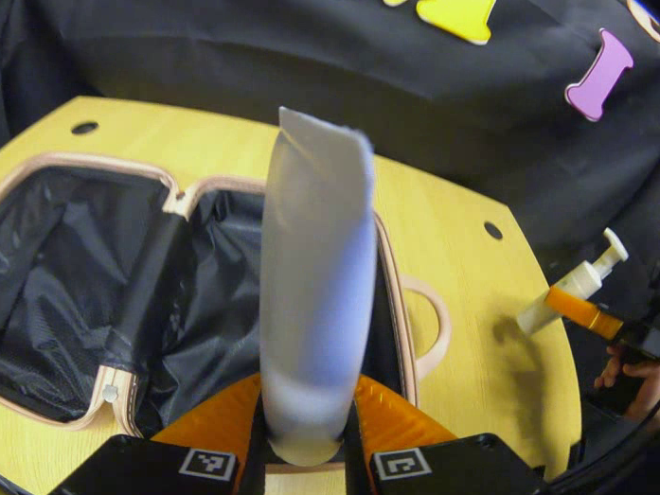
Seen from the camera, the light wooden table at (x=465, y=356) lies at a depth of 12.8in.
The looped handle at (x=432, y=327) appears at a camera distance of 13.4in.
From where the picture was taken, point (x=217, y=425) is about 3.3in away.
